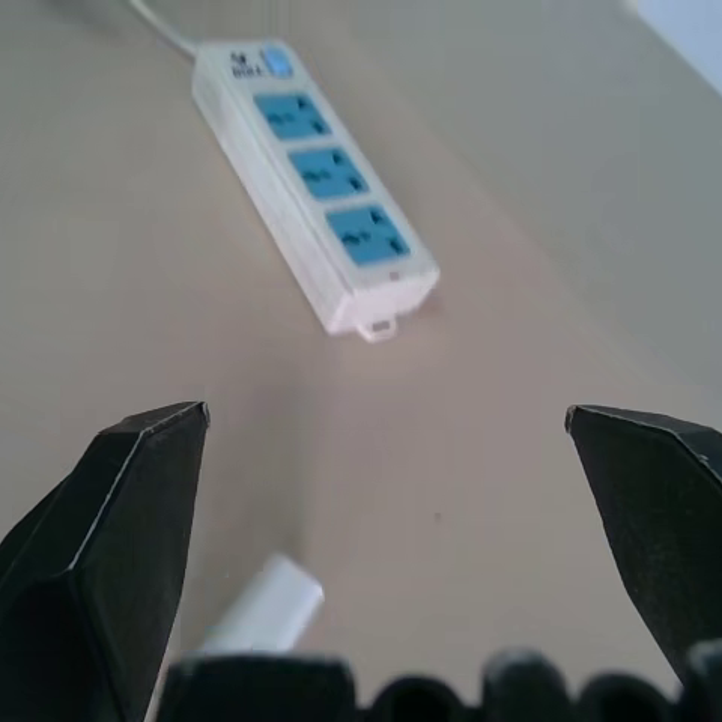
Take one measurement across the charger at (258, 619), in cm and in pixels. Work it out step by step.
True size ≈ 2.6 cm
Edge pixels: (235, 600), (292, 646)
Apparent size = √((292 − 235)² + (646 − 600)²) = 73 px
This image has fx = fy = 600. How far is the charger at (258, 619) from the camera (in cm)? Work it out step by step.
Distance from the camera = focal length × true size / apparent size = 600 × 2.6 / 73 = 21.4 cm
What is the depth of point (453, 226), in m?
0.36
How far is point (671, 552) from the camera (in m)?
0.07
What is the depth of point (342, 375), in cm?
27.9
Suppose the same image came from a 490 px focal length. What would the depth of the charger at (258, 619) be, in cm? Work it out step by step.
Distance from the camera = focal length × true size / apparent size = 490 × 2.6 / 73 = 17.5 cm
